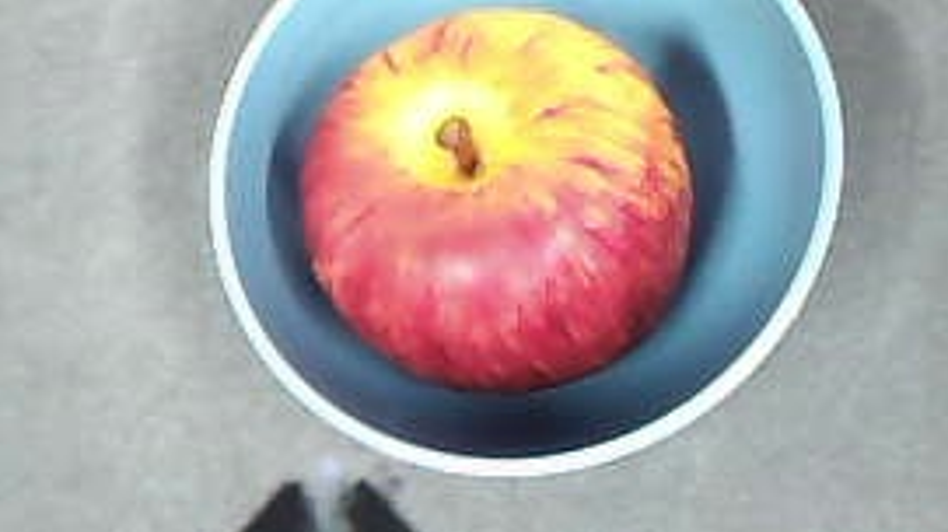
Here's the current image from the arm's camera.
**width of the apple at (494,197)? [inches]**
2.9 inches.

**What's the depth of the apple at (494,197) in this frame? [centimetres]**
28.5 centimetres.

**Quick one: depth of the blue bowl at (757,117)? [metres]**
0.310 metres.

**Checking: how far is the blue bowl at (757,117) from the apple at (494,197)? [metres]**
0.062 metres.

